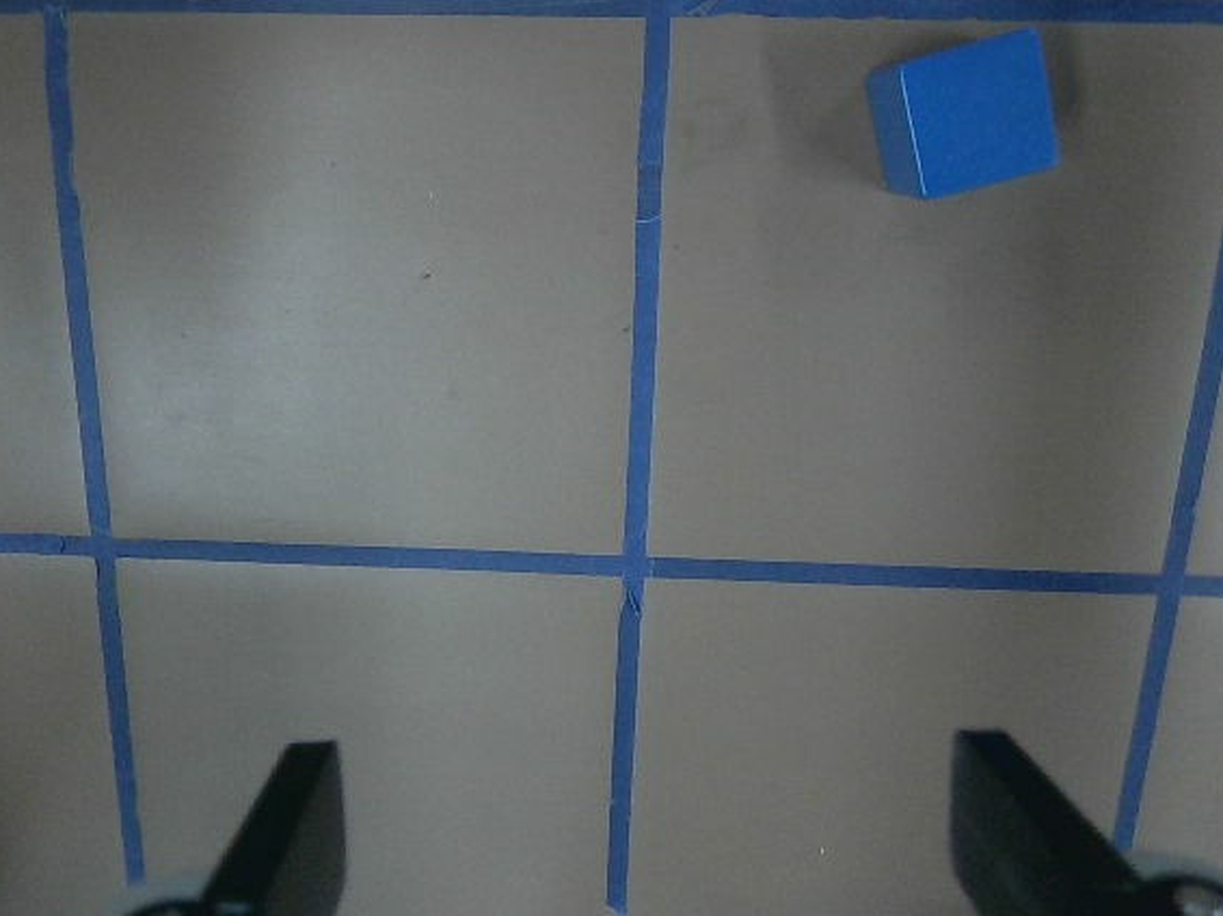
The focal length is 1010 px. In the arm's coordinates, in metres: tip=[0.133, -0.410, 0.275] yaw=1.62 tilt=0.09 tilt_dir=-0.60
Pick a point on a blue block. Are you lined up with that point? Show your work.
Blue block: at (962, 115)
Spot straight below the gripper: (628, 414)
Offset right in the image ≈ 0.119 m
Offset up in the image ≈ 0.117 m
Image right, in the arm's axes = (cos(yaw), sin(yaw)) = (cos(1.62), sin(1.62)) = (-0.049, 0.999)
Image up, in the arm's axes = (-sin(yaw), cos(yaw)) = (-0.999, -0.049)
Move = offset right × image right + offset up × image up = 0.119 × (-0.049, 0.999) + 0.117 × (-0.999, -0.049) = (-0.123, 0.113) m
Goal = tip + move = (0.133, -0.410) + (-0.123, 0.113) = (0.010, -0.297) m
Distance to move = √((-0.123)² + 0.113²) = 0.167 m
Lined up (within 0.02 m)? 0.167 ≥ 0.02, so no
